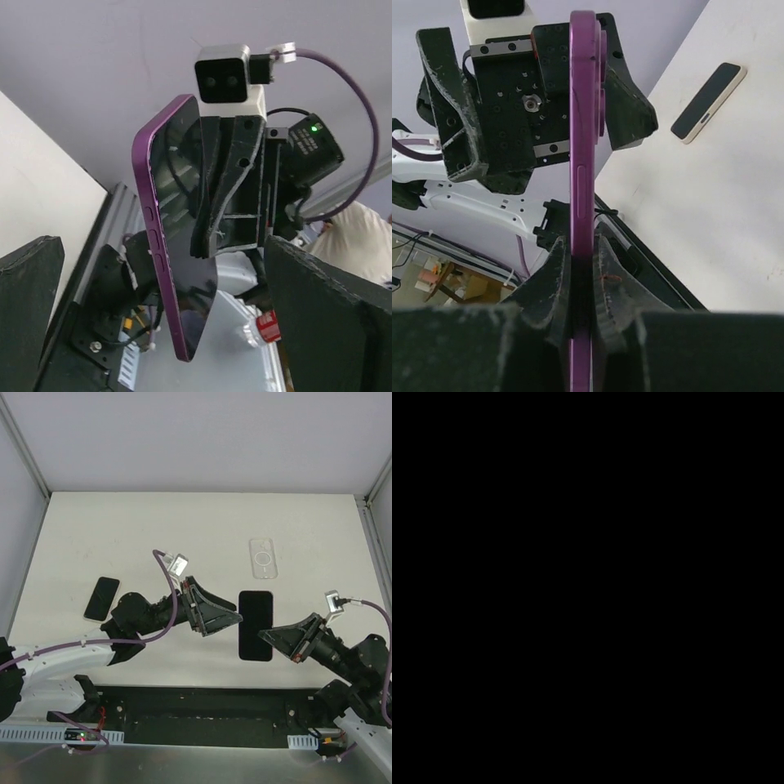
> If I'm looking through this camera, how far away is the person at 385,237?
58.9 in
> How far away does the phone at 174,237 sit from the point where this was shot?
7.2 in
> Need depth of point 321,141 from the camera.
13.2 in
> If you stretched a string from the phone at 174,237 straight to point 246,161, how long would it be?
4.1 in
